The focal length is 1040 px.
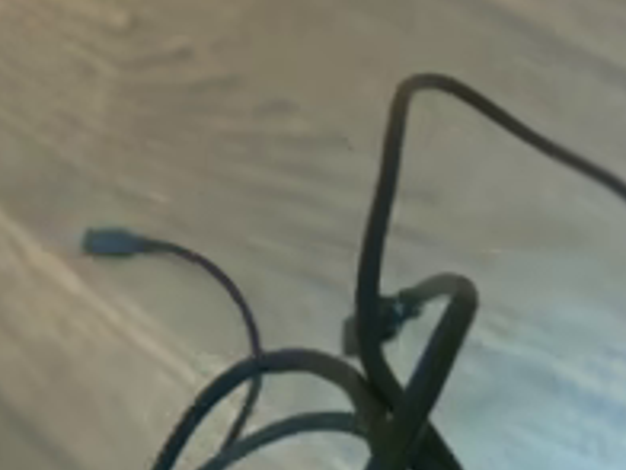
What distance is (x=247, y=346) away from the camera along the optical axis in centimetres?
46.7

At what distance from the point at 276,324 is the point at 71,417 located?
0.342 feet

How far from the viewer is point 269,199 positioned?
19.25 inches

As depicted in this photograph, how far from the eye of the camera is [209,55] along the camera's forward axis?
0.520m

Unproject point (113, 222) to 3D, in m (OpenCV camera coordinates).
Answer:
(-0.098, -0.006, 0.498)

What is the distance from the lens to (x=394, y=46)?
505mm

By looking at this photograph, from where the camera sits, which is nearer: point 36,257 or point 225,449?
point 225,449

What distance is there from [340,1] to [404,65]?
1.88 inches

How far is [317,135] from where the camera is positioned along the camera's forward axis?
496 mm

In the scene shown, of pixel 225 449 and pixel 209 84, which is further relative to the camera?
pixel 209 84

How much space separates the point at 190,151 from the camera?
50.4 centimetres

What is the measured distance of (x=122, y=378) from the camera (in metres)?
0.470

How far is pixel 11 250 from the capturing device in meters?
0.502

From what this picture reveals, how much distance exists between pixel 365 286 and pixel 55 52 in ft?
0.693

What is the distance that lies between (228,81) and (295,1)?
0.051m

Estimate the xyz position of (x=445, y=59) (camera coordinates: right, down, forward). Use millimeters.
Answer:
(58, -80, 500)

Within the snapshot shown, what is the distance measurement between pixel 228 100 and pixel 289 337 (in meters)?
0.123

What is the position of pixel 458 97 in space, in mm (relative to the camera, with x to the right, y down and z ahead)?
(63, -61, 491)

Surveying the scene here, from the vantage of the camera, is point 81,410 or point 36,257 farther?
point 36,257

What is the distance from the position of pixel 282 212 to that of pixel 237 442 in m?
0.108

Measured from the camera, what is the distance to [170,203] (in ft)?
1.631
